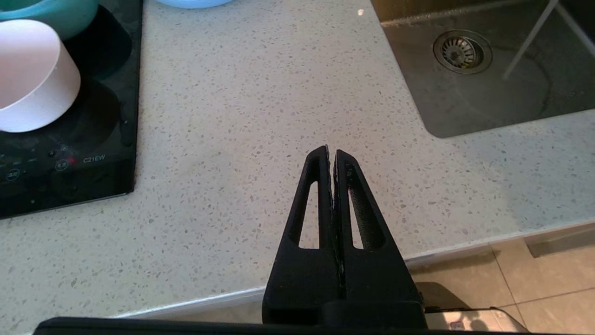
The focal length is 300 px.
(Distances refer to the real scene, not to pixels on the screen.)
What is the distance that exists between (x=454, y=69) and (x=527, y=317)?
0.98m

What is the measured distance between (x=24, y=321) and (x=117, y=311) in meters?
0.08

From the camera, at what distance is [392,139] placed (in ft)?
0.96

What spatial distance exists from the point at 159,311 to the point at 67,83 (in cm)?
24.6

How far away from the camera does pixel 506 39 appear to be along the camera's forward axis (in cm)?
33.8

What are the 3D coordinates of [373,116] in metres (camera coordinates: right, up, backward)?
(0.075, 0.055, -0.302)

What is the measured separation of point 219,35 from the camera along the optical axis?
14.05 inches

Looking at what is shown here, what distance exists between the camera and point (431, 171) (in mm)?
277

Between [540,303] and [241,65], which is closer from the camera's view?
[241,65]

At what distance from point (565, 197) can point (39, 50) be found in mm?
556

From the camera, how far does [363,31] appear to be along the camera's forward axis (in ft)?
1.14

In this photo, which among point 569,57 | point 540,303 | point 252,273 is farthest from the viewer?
point 540,303

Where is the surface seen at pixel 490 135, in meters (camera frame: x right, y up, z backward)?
(0.185, 0.035, -0.288)

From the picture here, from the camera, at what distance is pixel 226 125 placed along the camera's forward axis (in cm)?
30.8

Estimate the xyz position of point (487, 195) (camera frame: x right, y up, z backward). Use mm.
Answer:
(168, -21, -266)

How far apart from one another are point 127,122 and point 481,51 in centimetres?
39.4

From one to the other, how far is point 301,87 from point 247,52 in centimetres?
8.1

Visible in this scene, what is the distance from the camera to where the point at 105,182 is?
0.29 metres

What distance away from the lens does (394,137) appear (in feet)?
0.96

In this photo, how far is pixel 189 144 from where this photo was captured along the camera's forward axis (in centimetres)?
30.3

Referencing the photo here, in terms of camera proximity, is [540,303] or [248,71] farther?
[540,303]

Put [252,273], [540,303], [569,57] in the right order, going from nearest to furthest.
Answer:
[252,273]
[569,57]
[540,303]

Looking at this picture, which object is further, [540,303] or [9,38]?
[540,303]
